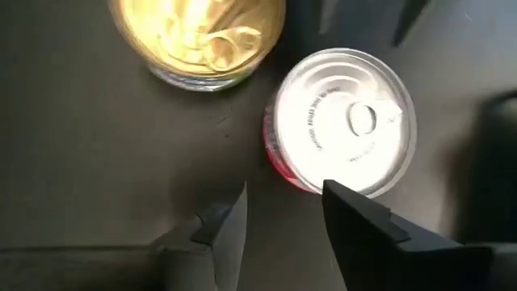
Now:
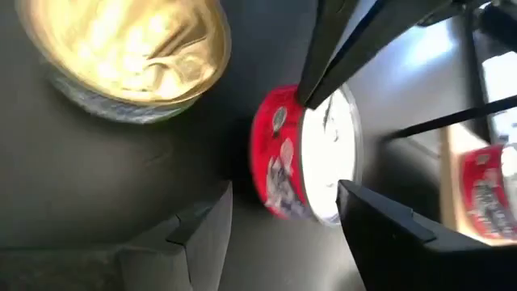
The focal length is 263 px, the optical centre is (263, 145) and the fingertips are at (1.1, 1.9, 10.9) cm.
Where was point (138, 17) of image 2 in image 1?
out of view
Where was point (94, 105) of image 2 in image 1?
[171, 79]
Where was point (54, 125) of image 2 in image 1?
[146, 97]
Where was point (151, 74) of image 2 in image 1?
[210, 48]
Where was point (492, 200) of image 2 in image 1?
out of view
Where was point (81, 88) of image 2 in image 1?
[157, 66]
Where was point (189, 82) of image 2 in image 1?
[244, 52]
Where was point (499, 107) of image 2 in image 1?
out of view
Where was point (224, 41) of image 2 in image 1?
[279, 6]
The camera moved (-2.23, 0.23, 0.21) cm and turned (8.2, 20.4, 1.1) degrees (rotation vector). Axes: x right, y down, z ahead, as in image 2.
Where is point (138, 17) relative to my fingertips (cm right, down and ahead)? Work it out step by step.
Same point in image 1: out of view, so can't triangulate
Estimated depth ≈ 12.1 cm
Right of the camera = (x - centre x) · depth / focal length = (138 - 263) · 12.1 / 263 = -5.8 cm
Down from the camera = (y - centre y) · depth / focal length = (17 - 145) · 12.1 / 263 = -5.9 cm
Offset = (right, down, depth) - fingertips = (-5.8, -5.9, 12.1) - (1.1, 1.9, 10.9) = (-6.9, -7.8, 1.2) cm
Would the fingertips close on that exact spot? no
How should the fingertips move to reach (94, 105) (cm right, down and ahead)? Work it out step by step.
Same point in image 1: (171, 79)
Lens distortion: small
With the camera's turn undone = (171, 79) rotated by (-8.2, -20.4, -1.1) degrees = (48, 111)
Shift in x = 48 - 94 = -46 px
Pixels from centre = 48 - 263 = -215 px
Depth = (focal length · move right - pixels from centre · move ahead) / shift = (263 · (-2.23) - (-215) · 0.21) / (-46) = (-586.49 - (-45.15)) / (-46) = -541.34 / (-46) = 11.8 cm
Right of the camera = (x - centre x) · depth / focal length = (94 - 263) · 11.8 / 263 = -7.6 cm
Down from the camera = (y - centre y) · depth / focal length = (105 - 145) · 11.8 / 263 = -1.8 cm
Offset = (right, down, depth) - fingertips = (-7.6, -1.8, 11.8) - (1.1, 1.9, 10.9) = (-8.7, -3.7, 0.9) cm
Would the fingertips close on that exact spot? no
